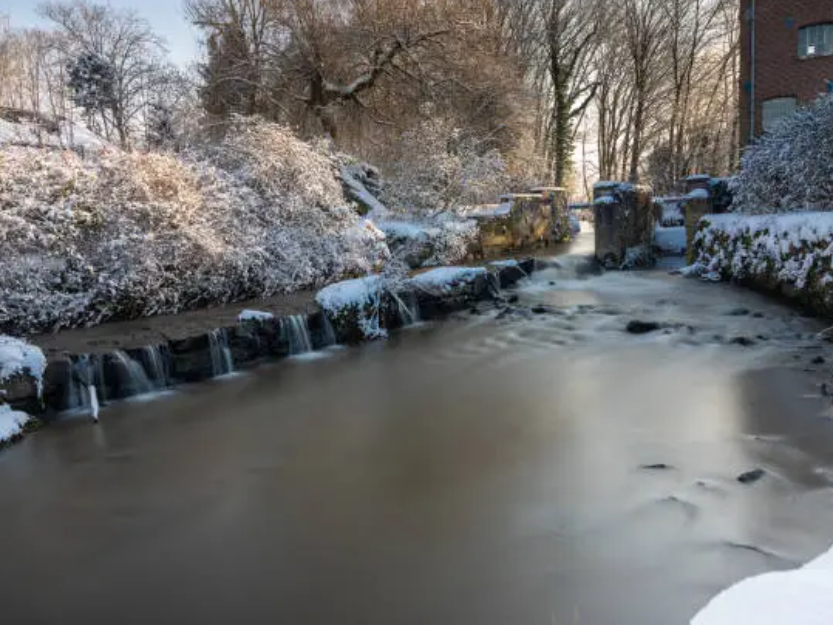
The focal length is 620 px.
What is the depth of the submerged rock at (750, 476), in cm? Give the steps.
Endpoints: (736, 481), (764, 471)
True span ≈ 20.9 cm
Span in pixels = √((764 − 736)² + (481 − 471)²) = 30 px
Distance = focal length × true span / span in pixels = 620 × 20.9 / 30 = 431.9 cm
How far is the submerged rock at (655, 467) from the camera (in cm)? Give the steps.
Endpoints: (639, 466), (672, 466)
True span ≈ 24.7 cm
Span in pixels = 672 − 639 = 33 px
Distance = focal length × true span / span in pixels = 620 × 24.7 / 33 = 464.1 cm
